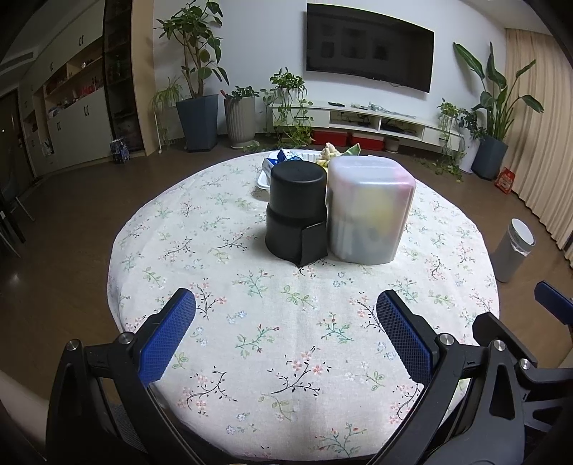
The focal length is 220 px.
(1) In this picture, how far from the camera is pixel <200, 143>? Answer in millimeters.
Solution: 1899 millimetres
(2) In this picture, how far from the camera is pixel <254, 279>? Answer in millimeters.
Solution: 272 millimetres
(3) In this picture, how far from the camera is pixel <295, 109>? Answer in millimeters.
Solution: 1698 millimetres
(4) In this picture, how far from the camera is pixel <381, 305>? Answer in millimeters.
Solution: 105 millimetres
